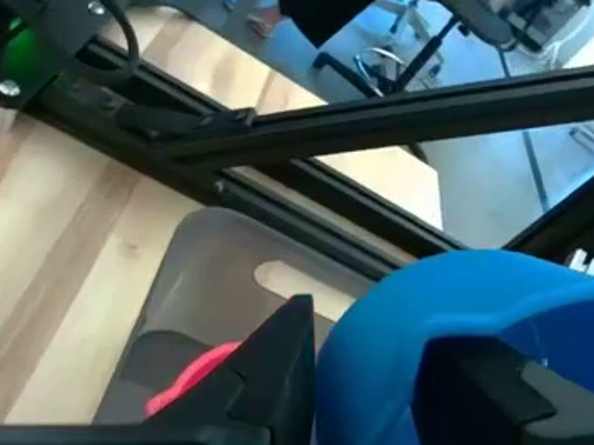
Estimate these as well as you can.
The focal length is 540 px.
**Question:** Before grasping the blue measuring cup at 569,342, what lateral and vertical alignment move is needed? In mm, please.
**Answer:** 42 to the right, 3 down

